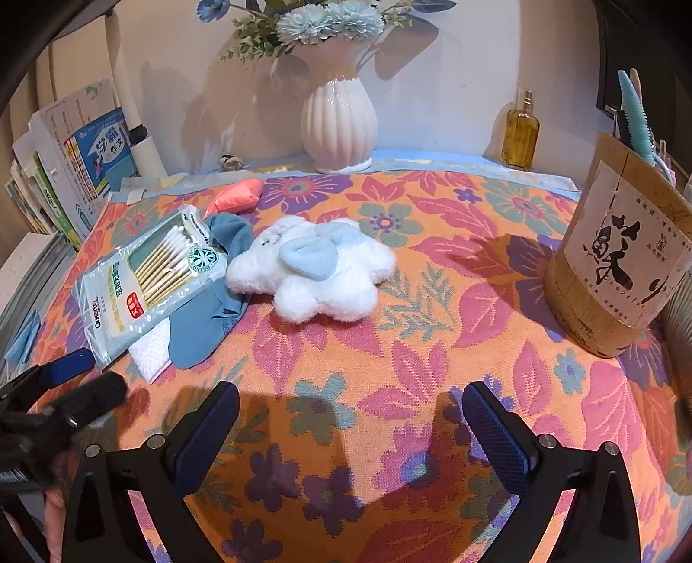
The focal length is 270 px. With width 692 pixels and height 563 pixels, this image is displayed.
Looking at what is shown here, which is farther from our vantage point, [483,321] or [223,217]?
[223,217]

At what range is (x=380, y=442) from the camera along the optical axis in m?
0.109

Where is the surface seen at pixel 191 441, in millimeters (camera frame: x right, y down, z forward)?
(-50, 43, 65)

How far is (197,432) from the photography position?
7.0 centimetres

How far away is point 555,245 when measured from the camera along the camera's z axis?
185 mm

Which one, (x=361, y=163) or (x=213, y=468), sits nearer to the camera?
(x=213, y=468)

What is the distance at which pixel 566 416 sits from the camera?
10.0cm

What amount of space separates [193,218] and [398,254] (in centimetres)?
17.2

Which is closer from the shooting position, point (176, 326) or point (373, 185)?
point (176, 326)

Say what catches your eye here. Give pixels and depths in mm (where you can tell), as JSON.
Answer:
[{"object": "pale cotton swab packet", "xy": [152, 282], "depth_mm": 160}, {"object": "floral cloth", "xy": [433, 347], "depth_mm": 138}, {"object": "amber bottle", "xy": [521, 130], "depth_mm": 268}, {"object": "bamboo pen holder", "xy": [619, 269]}, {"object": "teal cloth", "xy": [208, 329], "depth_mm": 150}]

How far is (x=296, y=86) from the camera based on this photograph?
0.289 metres

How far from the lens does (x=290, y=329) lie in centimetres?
15.2

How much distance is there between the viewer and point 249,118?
32.7cm

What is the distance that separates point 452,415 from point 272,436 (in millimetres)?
87

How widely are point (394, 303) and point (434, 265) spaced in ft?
0.150

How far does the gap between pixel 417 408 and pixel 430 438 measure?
0.053 feet

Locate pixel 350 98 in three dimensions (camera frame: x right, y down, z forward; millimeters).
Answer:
(1, -222, 220)

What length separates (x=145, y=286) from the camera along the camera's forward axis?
157 mm
